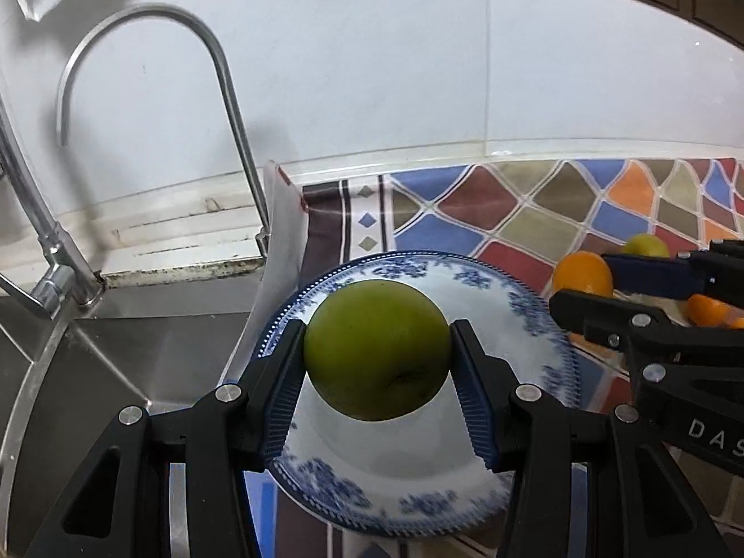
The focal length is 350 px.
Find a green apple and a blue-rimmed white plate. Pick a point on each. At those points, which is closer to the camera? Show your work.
Green apple: at (376, 343), depth ≈ 9.5 cm
Blue-rimmed white plate: at (408, 475), depth ≈ 16.2 cm
Comparison: 9.5 < 16.2
Closer to the camera: green apple
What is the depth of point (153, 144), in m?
0.316
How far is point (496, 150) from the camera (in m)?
0.362
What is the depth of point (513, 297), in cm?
25.0
